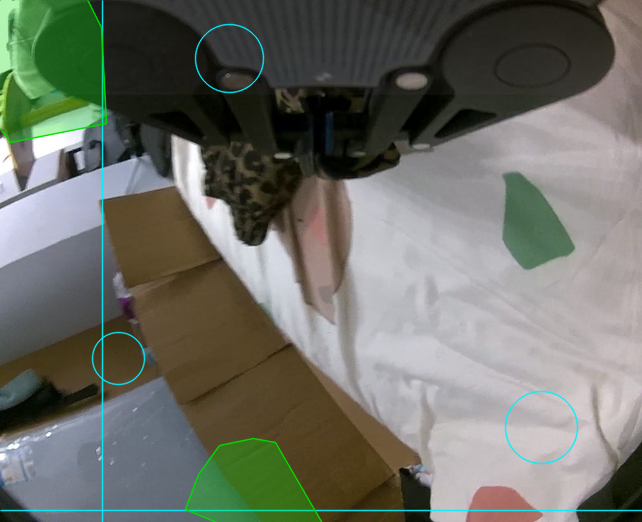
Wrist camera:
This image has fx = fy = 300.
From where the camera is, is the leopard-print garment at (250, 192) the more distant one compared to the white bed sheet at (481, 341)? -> Yes
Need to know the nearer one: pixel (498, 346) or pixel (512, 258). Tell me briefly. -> Pixel (498, 346) and pixel (512, 258) differ in depth, and the closer of them is pixel (512, 258).
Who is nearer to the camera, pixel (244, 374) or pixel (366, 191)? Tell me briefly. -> Of the two, pixel (244, 374) and pixel (366, 191), the one nearest the camera is pixel (366, 191).
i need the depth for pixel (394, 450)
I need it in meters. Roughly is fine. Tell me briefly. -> In this image, the depth of pixel (394, 450) is roughly 0.31 m.
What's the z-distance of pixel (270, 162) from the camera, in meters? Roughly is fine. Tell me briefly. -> The range from the camera to pixel (270, 162) is 0.22 m.
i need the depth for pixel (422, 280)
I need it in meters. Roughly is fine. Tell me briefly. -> Along the camera's viewing axis, pixel (422, 280) is 0.19 m out.
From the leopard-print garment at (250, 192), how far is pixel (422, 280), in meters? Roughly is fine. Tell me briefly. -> The 3D distance between the leopard-print garment at (250, 192) and pixel (422, 280) comes to 0.16 m.
